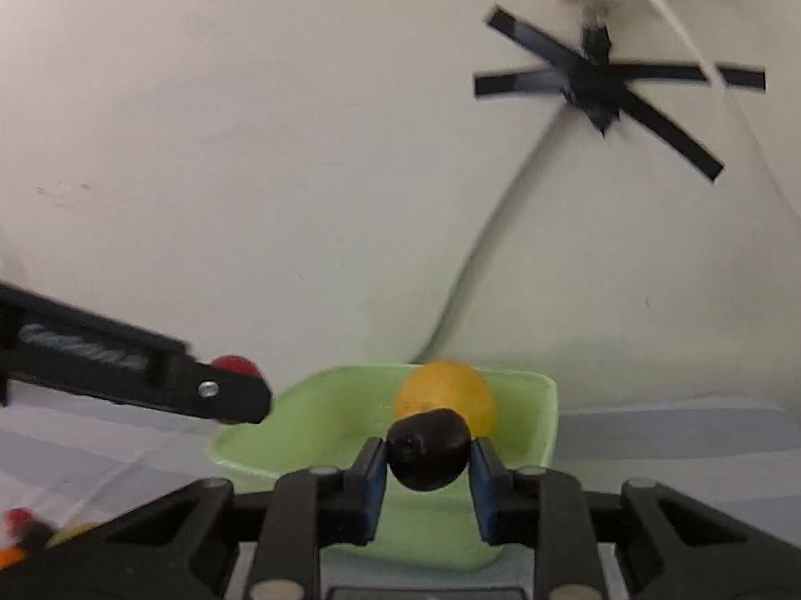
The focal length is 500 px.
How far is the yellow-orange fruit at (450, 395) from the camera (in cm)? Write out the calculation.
Actual size ≈ 6.2 cm
Endpoints: (400, 384), (495, 405)
Apparent size = √((495 - 400)² + (405 - 384)²) = 97 px
Distance = focal length · actual size / apparent size = 500 · 6.2 / 97 = 32.0 cm
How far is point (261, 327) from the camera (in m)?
0.419
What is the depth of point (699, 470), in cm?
27.2
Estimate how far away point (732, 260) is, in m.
0.342
